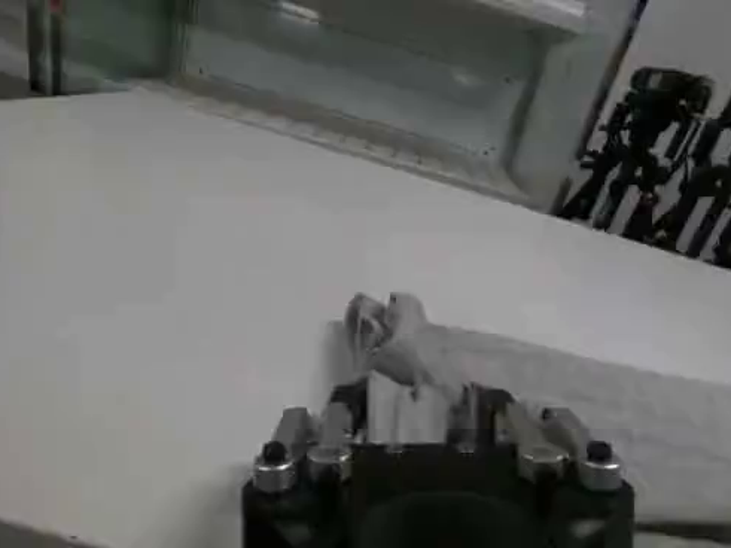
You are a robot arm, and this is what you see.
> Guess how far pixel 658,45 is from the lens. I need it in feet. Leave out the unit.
4.7
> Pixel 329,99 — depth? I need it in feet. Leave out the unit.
4.4
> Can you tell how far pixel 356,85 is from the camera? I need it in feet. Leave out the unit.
4.4
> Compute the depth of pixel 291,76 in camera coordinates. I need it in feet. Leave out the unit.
4.4
